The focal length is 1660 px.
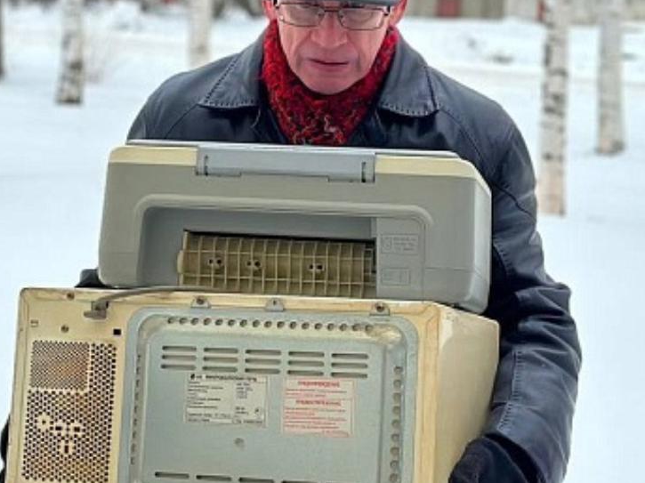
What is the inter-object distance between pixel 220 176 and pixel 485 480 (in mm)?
493

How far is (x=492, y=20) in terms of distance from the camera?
43.9 m

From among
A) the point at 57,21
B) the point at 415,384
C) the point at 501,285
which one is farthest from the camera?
the point at 57,21

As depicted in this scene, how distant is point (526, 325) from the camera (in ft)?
7.59

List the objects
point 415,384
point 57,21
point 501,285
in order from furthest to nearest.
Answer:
point 57,21 > point 501,285 > point 415,384

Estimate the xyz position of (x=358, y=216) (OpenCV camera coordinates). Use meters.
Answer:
(0.04, -0.03, 2.06)

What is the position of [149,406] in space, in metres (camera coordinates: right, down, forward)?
(-0.21, 0.20, 2.00)

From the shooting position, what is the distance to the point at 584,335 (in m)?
7.25

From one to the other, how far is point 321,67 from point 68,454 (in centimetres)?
67

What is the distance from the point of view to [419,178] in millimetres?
2032

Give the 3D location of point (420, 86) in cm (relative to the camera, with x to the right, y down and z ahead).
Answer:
(14, -22, 238)

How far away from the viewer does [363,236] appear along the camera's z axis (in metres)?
2.08

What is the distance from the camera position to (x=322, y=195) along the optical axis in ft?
6.72

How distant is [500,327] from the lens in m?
2.32

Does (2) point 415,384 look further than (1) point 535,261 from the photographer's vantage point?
No

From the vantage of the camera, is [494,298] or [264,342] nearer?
[264,342]

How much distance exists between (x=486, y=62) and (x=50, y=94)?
1005 cm

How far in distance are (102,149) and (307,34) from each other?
13.4 m

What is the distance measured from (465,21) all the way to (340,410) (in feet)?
131

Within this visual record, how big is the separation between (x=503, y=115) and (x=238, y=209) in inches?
20.4

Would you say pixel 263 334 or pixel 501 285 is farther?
pixel 501 285

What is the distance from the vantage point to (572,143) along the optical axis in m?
17.6

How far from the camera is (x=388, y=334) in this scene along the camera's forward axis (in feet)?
6.37
